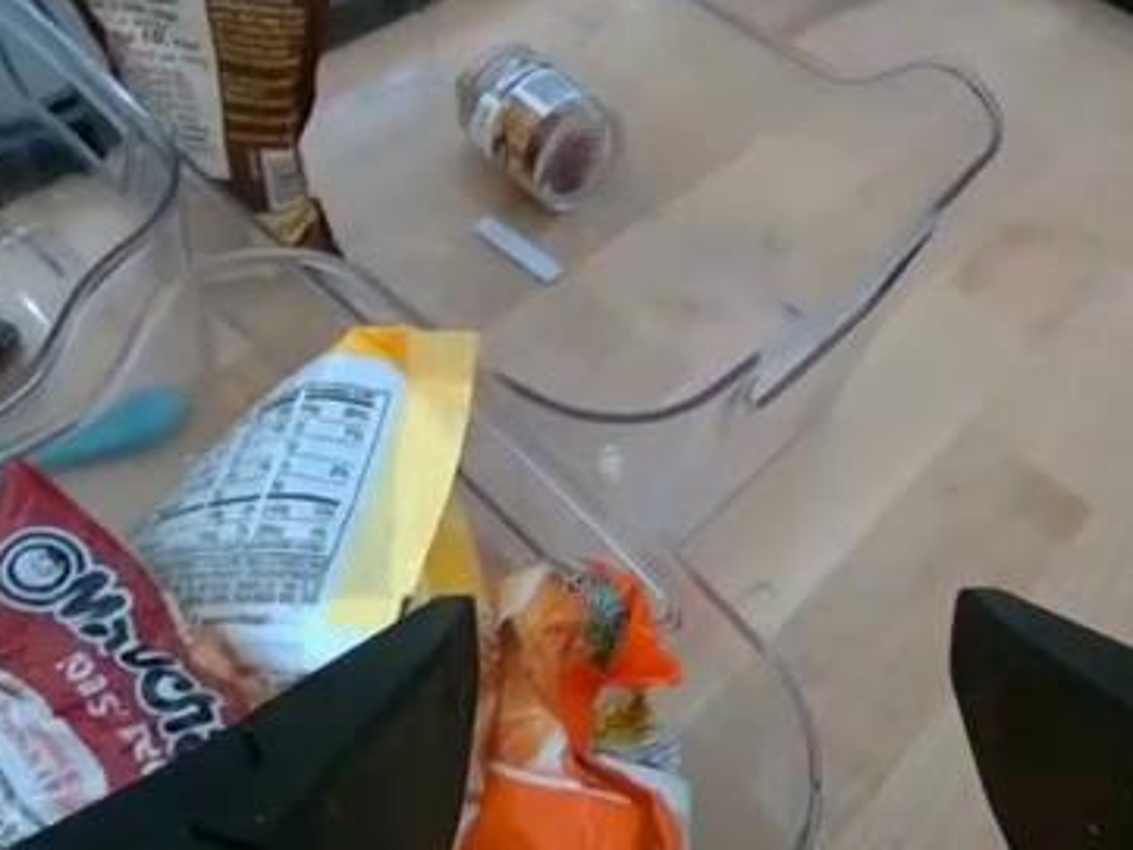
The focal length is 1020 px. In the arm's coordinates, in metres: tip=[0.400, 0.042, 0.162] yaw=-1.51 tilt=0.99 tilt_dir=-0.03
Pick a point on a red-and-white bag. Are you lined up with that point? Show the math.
Red-and-white bag: at (117, 653)
Going straight down, the gripper lands at: (615, 820)
Offset right in the picture: about -0.080 m
Offset up in the picture: about 0.018 m
Picture right, in the arm's axes = (cos(yaw), sin(yaw)) = (cos(-1.51), sin(-1.51)) = (0.061, -0.998)
Picture up, in the arm's axes = (-sin(yaw), cos(yaw)) = (0.998, 0.061)
Move = offset right * picture right + offset up * picture up = -0.080 * (0.061, -0.998) + 0.018 * (0.998, 0.061) = (0.013, 0.081) m
Target = tip + move = (0.400, 0.042) + (0.013, 0.081) = (0.413, 0.123) m
Distance to move = sqrt(0.013^2 + 0.081^2) = 0.082 m
Lined up (within 0.02 m)? 0.082 >= 0.02, so no
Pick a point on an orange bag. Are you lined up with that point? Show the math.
Orange bag: at (582, 791)
Going straight down, the gripper lands at: (615, 820)
Offset right in the picture: about -0.006 m
Offset up in the picture: about 0.004 m
Picture right, in the arm's axes = (cos(yaw), sin(yaw)) = (cos(-1.51), sin(-1.51)) = (0.061, -0.998)
Picture up, in the arm's axes = (-sin(yaw), cos(yaw)) = (0.998, 0.061)
Move = offset right * picture right + offset up * picture up = -0.006 * (0.061, -0.998) + 0.004 * (0.998, 0.061) = (0.004, 0.006) m
Target = tip + move = (0.400, 0.042) + (0.004, 0.006) = (0.404, 0.048) m
Distance to move = sqrt(0.004^2 + 0.006^2) = 0.007 m
Lined up (within 0.02 m)? 0.007 < 0.02, so yes
